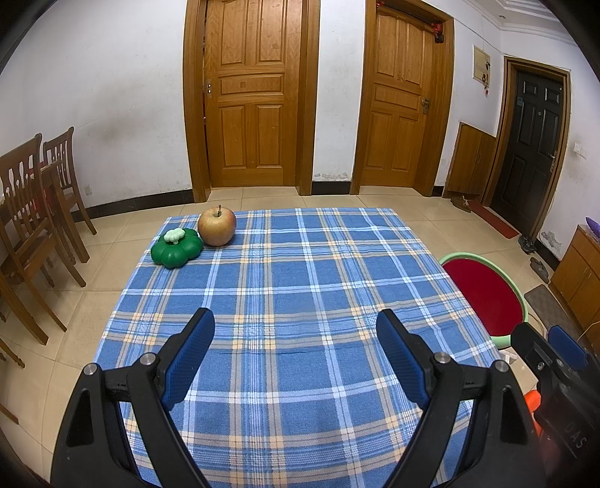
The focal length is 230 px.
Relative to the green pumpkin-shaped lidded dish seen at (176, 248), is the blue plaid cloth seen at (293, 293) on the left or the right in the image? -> right
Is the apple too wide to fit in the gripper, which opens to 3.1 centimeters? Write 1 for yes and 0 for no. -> 1
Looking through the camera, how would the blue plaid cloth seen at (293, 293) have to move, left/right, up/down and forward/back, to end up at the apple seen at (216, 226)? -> left: 12.6 centimeters, up: 9.7 centimeters and forward: 5.0 centimeters
